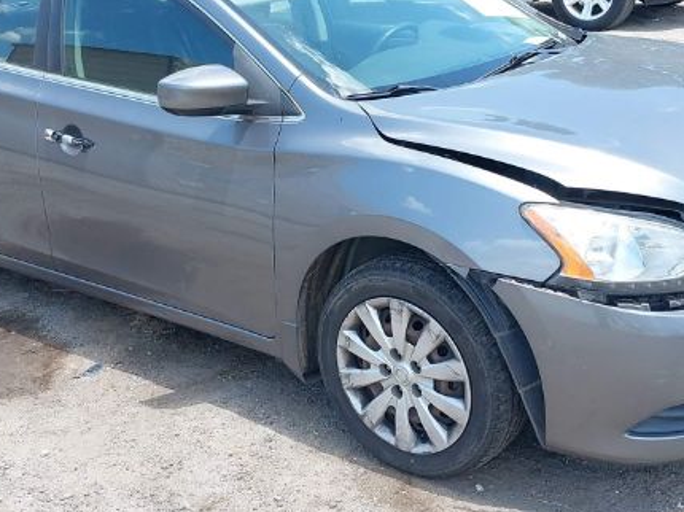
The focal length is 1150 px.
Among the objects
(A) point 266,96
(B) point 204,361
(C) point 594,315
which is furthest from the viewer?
(B) point 204,361

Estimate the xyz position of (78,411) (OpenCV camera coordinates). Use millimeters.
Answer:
(-1002, 588, 4411)

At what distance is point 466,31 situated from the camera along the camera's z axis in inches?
179

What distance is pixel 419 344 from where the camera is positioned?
11.9 feet

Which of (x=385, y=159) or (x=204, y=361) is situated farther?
(x=204, y=361)

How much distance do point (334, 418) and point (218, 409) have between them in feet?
1.47

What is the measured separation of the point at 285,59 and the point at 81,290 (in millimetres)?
1472

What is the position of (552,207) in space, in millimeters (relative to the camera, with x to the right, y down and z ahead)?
(605, -141, 3326)

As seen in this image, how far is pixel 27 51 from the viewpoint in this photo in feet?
15.6

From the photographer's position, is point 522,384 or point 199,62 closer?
point 522,384

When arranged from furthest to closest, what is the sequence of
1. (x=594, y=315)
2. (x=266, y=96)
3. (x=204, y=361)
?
1. (x=204, y=361)
2. (x=266, y=96)
3. (x=594, y=315)

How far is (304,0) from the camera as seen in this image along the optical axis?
4341mm

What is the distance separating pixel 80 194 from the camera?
14.8 feet

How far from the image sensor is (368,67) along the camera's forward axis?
4.11 meters

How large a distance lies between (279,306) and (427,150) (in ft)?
2.62

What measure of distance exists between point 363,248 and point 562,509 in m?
1.03

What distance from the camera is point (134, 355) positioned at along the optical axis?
4.84 meters

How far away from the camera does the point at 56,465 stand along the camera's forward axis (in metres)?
4.04

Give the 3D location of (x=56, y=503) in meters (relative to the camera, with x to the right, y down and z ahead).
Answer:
(-0.94, 0.81, 3.82)

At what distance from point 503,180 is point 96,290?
1980 millimetres

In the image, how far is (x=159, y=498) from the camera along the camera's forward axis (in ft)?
12.5

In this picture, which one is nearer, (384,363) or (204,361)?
(384,363)

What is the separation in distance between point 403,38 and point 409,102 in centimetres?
59
